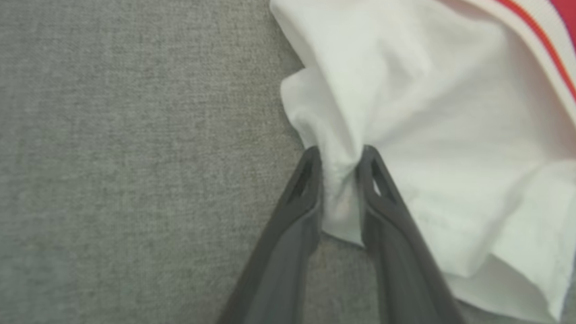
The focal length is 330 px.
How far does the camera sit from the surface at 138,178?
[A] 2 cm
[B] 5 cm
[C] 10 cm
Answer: [C] 10 cm
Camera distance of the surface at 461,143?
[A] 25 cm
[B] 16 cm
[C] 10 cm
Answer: [C] 10 cm
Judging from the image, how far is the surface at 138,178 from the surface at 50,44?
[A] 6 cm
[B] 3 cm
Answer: [A] 6 cm
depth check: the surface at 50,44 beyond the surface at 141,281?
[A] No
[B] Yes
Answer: [B] Yes
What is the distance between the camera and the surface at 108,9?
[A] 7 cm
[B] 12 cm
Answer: [B] 12 cm
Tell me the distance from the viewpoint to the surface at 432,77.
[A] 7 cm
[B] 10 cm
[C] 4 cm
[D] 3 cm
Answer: [B] 10 cm
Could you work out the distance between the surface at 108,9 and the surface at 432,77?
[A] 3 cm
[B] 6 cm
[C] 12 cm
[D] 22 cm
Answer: [C] 12 cm
